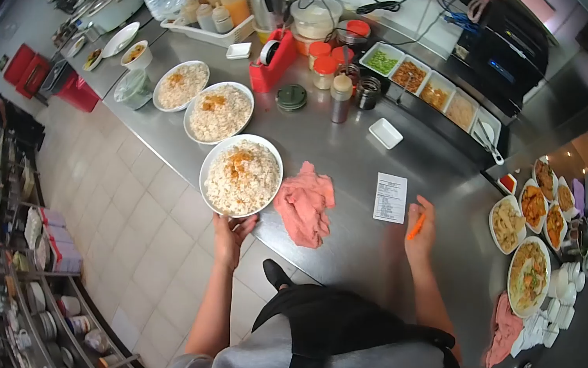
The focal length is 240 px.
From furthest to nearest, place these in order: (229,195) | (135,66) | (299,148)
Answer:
1. (135,66)
2. (299,148)
3. (229,195)

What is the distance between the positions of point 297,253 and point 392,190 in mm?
280

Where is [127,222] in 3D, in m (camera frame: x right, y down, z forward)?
(-1.209, 0.243, 1.425)

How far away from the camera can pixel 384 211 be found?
1.803 feet

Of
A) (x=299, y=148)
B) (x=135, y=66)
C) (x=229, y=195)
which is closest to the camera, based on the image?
(x=229, y=195)

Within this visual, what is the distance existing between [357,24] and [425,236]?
58.9 cm

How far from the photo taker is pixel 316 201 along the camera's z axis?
0.547 m

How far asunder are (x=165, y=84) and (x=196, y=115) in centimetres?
19.8

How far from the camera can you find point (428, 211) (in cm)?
44.8

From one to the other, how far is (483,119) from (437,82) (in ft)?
0.592

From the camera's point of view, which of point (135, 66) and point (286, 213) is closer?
point (286, 213)

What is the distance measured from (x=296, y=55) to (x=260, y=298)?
3.887 feet

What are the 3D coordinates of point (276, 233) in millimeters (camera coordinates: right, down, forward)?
(-41, 116, 564)

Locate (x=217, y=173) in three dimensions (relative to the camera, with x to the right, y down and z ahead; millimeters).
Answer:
(-177, -27, 540)

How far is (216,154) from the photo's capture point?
58.2cm

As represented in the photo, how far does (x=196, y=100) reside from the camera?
625mm

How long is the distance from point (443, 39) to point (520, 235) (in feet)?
2.000

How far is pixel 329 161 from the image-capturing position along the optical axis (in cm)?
63.4

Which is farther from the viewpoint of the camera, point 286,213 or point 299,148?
point 299,148

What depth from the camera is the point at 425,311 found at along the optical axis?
350mm

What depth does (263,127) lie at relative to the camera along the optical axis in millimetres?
657

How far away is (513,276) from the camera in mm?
425
